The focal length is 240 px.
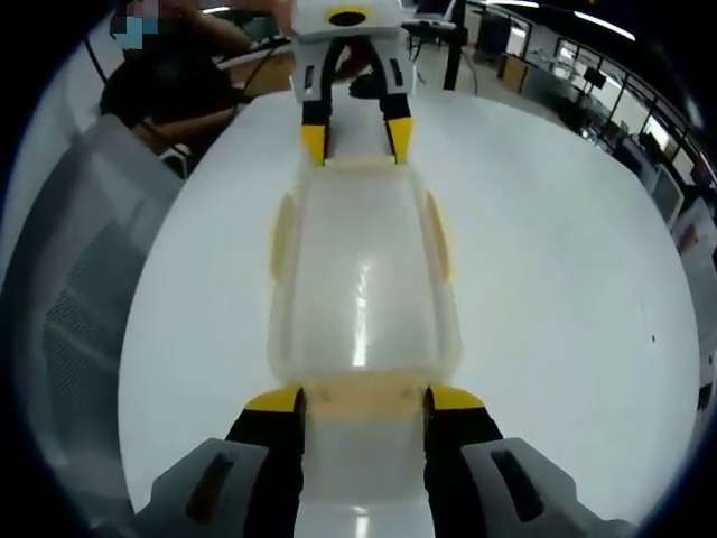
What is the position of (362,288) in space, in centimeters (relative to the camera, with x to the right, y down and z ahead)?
(0.0, 0.8, 14.0)

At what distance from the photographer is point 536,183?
0.210 meters

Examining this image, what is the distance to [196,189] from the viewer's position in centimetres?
20.6

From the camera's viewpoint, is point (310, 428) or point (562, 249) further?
point (562, 249)

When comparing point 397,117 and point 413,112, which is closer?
point 397,117

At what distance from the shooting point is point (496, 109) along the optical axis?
1.038 ft

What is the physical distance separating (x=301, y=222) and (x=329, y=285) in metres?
0.056

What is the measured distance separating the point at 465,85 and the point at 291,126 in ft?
9.522

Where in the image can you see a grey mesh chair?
[78, 280]

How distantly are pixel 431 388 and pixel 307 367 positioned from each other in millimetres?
67

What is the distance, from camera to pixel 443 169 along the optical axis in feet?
0.681

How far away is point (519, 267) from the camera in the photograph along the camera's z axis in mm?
158

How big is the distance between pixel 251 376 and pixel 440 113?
1.251 ft

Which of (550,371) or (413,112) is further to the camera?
(413,112)

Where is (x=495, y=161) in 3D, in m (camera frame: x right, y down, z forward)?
(0.156, -0.133, 0.222)

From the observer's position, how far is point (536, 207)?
0.624 ft

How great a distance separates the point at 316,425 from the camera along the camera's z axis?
0.109 metres

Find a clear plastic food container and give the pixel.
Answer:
[359,280]

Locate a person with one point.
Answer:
(168, 79)

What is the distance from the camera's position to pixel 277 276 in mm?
149
